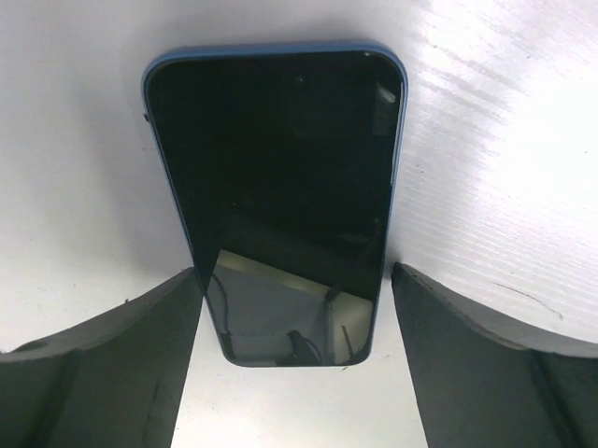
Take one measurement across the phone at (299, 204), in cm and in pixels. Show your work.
True size ≈ 7.1 cm
Opposite edges: (177, 207), (390, 203)
Size in the image = sqrt((390 - 177)^2 + (207 - 203)^2) = 213 px
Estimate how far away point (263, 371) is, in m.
0.194
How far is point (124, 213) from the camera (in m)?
0.129
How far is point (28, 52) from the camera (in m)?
0.096
